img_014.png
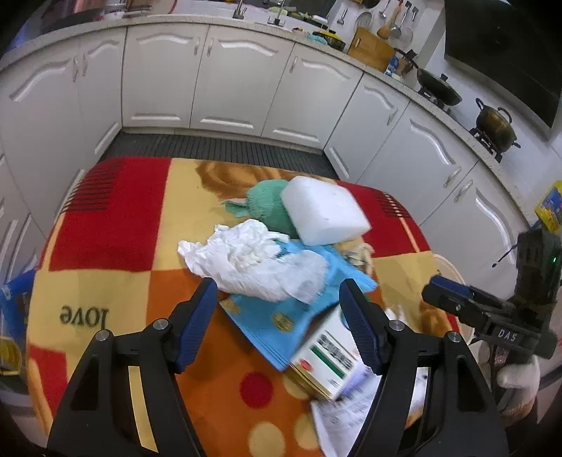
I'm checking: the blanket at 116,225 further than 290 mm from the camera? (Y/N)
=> N
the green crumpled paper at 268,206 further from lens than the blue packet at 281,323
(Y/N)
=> Y
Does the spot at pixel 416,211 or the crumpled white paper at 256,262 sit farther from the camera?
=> the spot at pixel 416,211
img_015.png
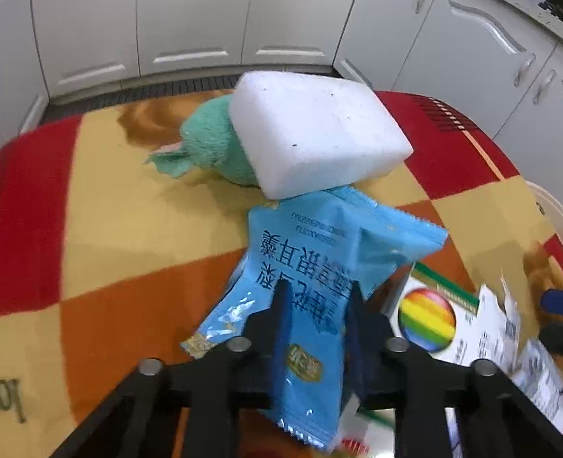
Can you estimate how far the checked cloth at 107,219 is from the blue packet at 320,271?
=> about 131 mm
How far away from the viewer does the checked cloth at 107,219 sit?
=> about 156 mm
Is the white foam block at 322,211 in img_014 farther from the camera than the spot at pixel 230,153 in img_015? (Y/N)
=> Y
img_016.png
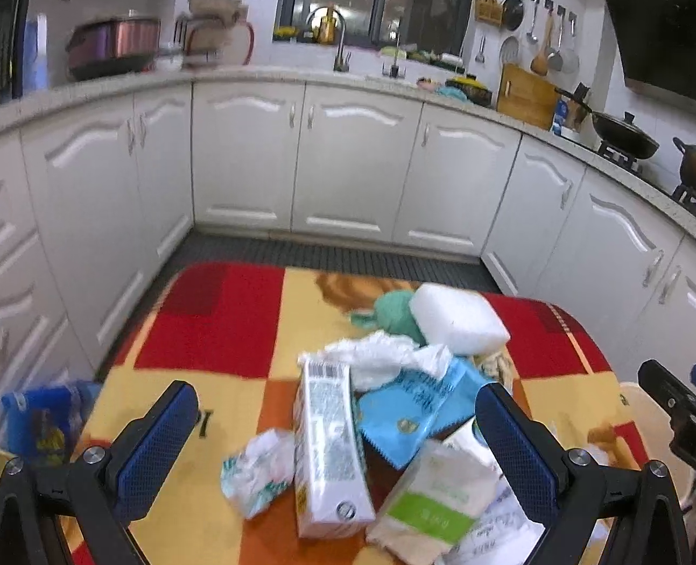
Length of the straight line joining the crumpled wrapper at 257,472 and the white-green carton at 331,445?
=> about 52 mm
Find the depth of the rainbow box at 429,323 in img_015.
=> about 118 mm
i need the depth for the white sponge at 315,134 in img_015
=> about 111 mm
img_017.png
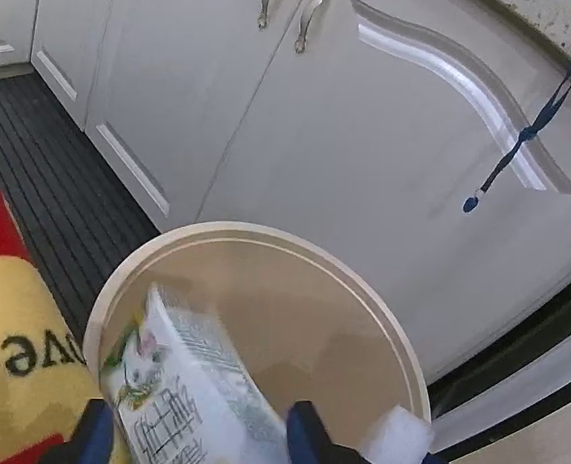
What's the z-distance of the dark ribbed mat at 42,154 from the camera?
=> about 895 mm
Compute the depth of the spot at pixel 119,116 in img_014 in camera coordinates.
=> about 886 mm
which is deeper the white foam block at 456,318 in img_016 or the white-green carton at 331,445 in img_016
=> the white foam block
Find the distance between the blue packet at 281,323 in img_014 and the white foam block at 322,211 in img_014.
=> about 93 mm
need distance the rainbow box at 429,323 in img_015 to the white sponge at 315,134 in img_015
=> about 99 mm
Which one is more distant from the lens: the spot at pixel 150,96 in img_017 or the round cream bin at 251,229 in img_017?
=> the spot at pixel 150,96 in img_017
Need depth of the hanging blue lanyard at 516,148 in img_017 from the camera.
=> about 338 mm
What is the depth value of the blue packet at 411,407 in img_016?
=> about 234 mm
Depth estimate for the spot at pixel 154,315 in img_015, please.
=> about 131 mm
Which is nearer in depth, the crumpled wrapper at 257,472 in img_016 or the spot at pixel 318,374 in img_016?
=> the crumpled wrapper at 257,472 in img_016
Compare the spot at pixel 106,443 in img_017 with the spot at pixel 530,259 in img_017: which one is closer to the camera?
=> the spot at pixel 106,443 in img_017
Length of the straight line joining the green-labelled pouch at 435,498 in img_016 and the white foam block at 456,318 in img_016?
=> about 139 mm
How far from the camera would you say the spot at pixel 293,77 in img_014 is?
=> about 995 mm
